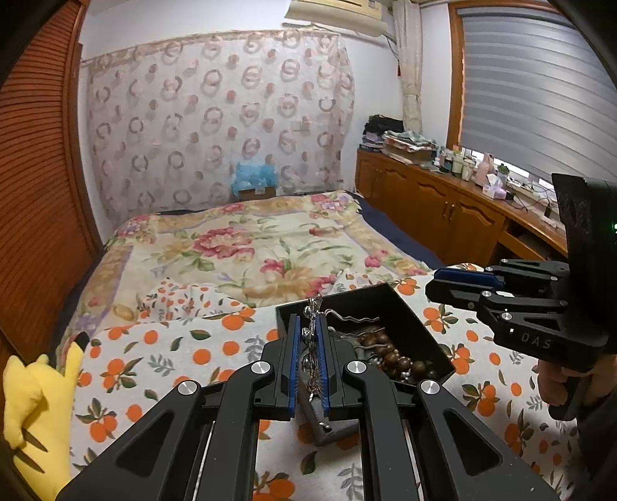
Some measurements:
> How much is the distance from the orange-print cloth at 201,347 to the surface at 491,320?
271mm
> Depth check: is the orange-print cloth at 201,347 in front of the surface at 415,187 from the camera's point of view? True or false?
True
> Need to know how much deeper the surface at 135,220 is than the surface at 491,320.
936mm
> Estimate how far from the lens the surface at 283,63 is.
1405mm
